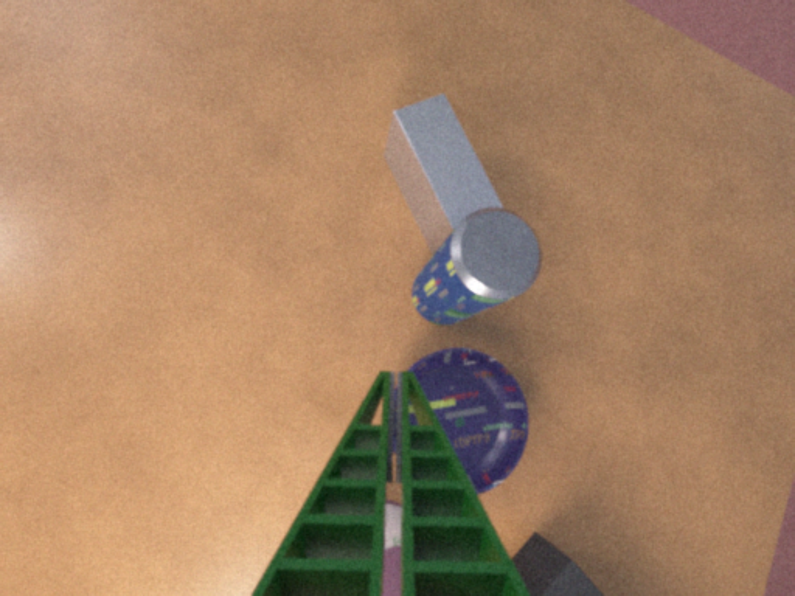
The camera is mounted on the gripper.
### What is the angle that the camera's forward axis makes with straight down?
around 13°

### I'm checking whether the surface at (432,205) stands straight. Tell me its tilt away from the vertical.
around 1°

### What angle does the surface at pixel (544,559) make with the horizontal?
around 90°

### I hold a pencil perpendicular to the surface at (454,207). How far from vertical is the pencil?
around 1°

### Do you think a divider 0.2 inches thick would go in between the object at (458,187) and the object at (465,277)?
yes

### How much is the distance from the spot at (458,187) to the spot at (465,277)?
around 4.1 inches

